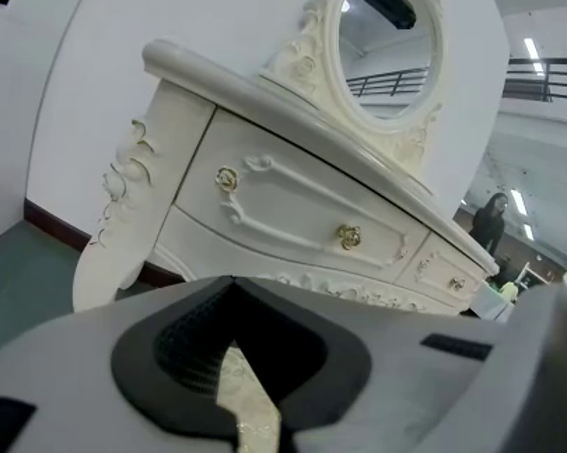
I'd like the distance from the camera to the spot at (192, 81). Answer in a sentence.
From the viewpoint of this photo, the spot at (192, 81) is 13.9 centimeters away.
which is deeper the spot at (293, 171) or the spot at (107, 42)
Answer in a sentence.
Out of the spot at (293, 171) and the spot at (107, 42), the one further from the camera is the spot at (107, 42).
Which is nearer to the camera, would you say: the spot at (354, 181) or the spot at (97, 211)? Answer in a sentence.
In this photo, of the spot at (354, 181) and the spot at (97, 211), the one closer to the camera is the spot at (354, 181).
